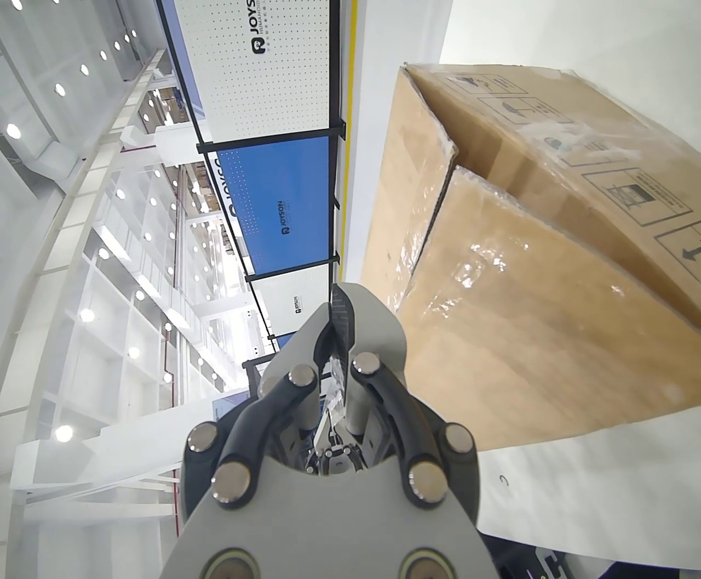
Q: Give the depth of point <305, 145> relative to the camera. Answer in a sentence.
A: In this image, the depth of point <305, 145> is roughly 2135 mm.
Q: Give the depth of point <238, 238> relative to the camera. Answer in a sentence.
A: In this image, the depth of point <238, 238> is roughly 2518 mm.
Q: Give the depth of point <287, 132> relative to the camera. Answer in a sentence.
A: In this image, the depth of point <287, 132> is roughly 2076 mm.
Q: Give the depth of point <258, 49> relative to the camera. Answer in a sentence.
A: In this image, the depth of point <258, 49> is roughly 1610 mm.
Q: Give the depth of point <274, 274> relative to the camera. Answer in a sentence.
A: In this image, the depth of point <274, 274> is roughly 2947 mm.
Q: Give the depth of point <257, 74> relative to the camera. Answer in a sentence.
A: In this image, the depth of point <257, 74> is roughly 1715 mm.
